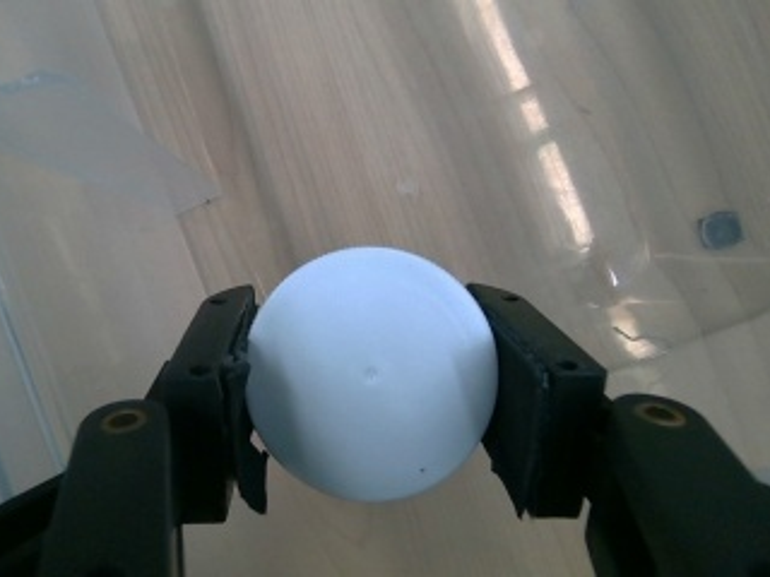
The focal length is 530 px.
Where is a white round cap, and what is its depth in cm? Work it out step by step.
Position in the image: (371, 385)
Endpoints: (372, 248), (372, 501)
Span in pixels = 501 - 248 = 253 px
Physical span: about 4.1 cm
Depth = focal length * physical span / span in pixels = 530 * 4.1 / 253 = 8.6 cm
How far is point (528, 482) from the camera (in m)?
0.075
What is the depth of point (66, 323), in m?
0.163
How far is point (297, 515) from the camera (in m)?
0.160
